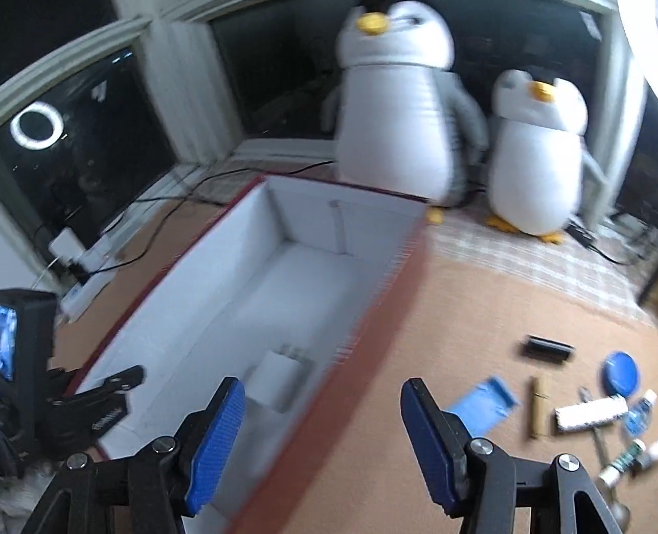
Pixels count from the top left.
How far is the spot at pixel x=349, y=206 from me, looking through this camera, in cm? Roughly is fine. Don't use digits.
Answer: Thirty-one centimetres.
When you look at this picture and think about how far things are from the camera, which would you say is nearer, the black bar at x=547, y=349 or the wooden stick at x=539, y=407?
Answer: The wooden stick.
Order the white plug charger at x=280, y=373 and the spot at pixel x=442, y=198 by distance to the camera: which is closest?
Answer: The white plug charger at x=280, y=373.
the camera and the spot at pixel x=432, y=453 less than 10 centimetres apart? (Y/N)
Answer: Y.
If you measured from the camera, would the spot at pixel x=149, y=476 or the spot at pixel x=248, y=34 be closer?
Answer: The spot at pixel x=149, y=476.
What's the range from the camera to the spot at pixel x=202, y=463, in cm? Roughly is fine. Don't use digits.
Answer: Six centimetres.
